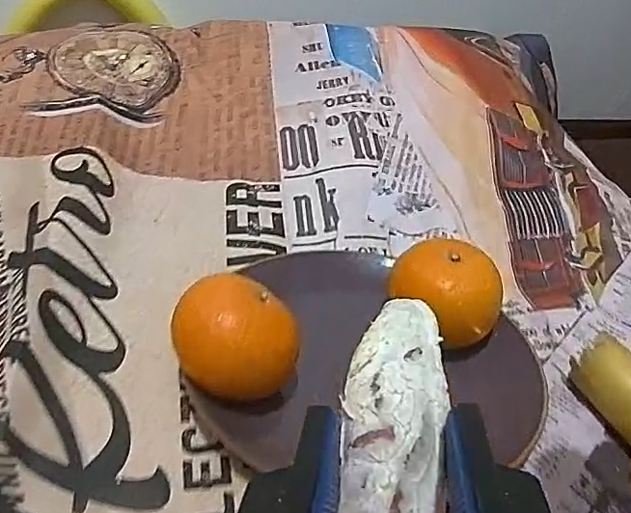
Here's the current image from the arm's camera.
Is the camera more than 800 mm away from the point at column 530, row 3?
yes
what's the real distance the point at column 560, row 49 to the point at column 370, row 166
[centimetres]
146.1
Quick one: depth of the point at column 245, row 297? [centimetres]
27.4
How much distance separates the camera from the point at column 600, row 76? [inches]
68.5
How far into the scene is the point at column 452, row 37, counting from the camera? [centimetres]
63.7
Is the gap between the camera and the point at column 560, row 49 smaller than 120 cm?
no
